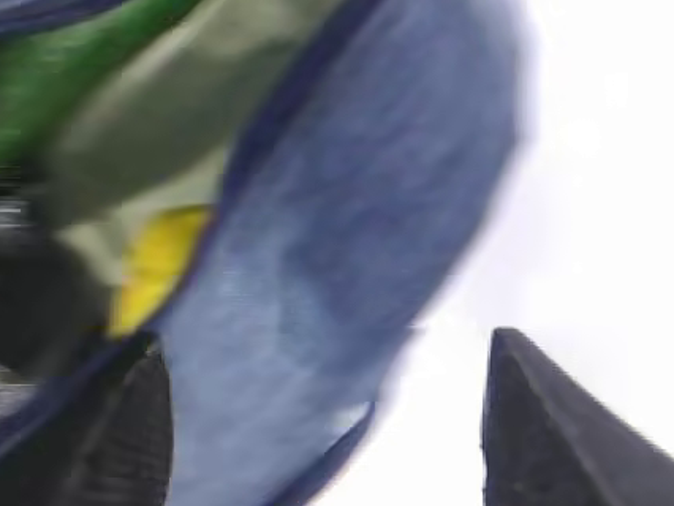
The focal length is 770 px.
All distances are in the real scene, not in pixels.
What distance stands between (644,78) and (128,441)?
0.897ft

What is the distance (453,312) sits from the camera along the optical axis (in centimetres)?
31.9

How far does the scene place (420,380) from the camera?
0.321 meters

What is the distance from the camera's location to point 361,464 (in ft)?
1.068

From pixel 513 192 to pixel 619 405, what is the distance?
3.58 inches

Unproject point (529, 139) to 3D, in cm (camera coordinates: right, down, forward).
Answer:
(7.9, -4.6, 31.8)

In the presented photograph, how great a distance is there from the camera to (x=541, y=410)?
93 mm

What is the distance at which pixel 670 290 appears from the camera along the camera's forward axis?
0.296 m

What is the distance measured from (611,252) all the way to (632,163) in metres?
0.036

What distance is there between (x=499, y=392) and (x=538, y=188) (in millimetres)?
220

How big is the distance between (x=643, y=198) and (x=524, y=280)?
55mm

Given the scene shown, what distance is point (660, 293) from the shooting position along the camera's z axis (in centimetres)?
29.7

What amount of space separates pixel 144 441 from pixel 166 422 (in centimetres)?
1.3

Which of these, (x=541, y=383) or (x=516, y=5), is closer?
(x=541, y=383)

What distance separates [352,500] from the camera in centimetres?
32.6

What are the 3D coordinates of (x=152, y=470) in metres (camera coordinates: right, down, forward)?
(-0.026, 0.030, 0.110)

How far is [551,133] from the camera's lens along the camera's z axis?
1.034 feet

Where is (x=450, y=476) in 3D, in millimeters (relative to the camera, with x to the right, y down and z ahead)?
(45, 89, 314)

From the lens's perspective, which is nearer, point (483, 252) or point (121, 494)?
point (121, 494)

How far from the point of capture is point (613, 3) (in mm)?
317

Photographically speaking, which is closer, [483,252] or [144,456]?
[144,456]
